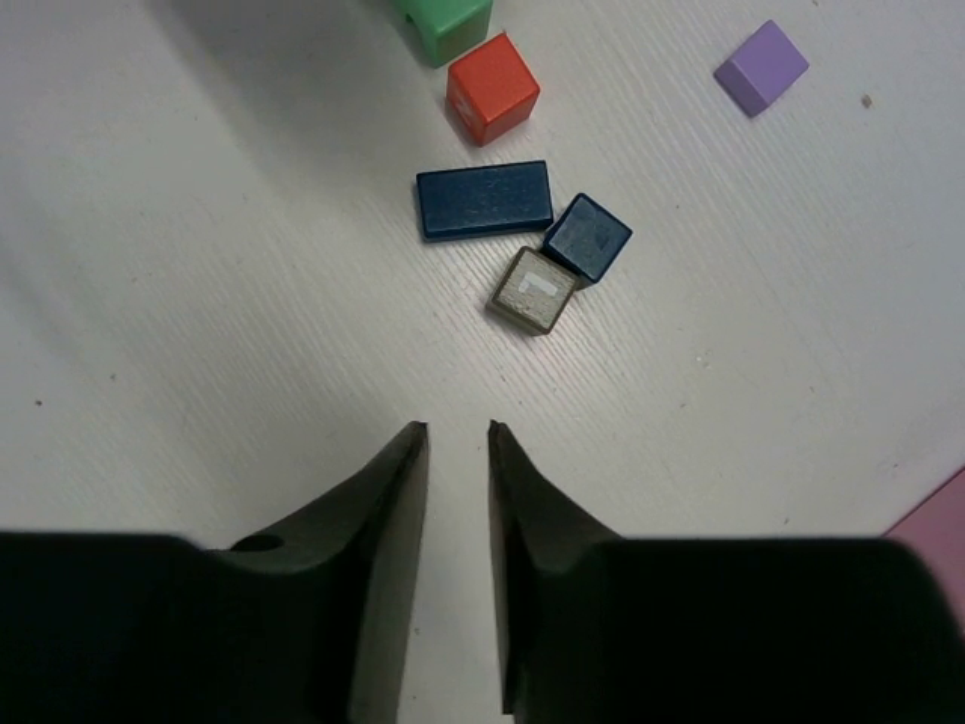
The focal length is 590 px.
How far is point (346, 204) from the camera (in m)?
0.27
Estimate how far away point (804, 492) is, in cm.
30.1
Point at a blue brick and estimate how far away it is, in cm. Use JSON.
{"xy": [487, 199], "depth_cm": 26.7}
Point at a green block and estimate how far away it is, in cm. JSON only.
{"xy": [454, 26], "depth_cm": 25.0}
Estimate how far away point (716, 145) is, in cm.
29.0
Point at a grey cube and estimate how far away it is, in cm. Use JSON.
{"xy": [534, 290], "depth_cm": 25.5}
